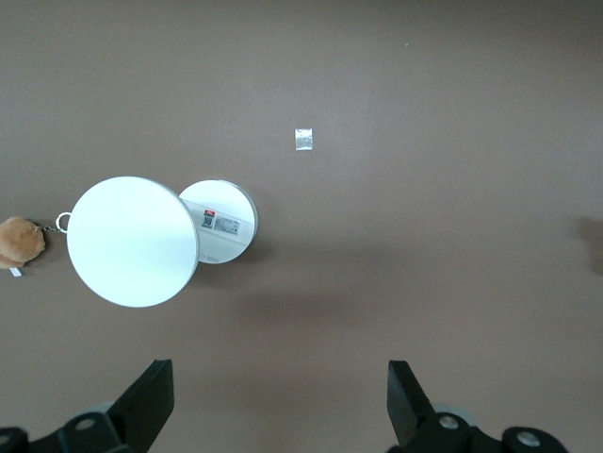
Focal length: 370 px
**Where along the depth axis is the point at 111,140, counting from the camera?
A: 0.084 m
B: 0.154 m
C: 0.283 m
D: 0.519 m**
D

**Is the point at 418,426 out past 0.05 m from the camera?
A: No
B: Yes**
B

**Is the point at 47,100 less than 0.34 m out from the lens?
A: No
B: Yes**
A

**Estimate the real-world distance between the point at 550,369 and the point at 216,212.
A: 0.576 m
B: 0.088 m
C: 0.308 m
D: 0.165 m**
A

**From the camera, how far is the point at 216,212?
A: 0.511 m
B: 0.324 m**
A

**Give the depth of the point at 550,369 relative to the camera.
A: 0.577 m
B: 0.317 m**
A

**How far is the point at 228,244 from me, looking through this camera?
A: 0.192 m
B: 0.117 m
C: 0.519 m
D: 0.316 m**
C

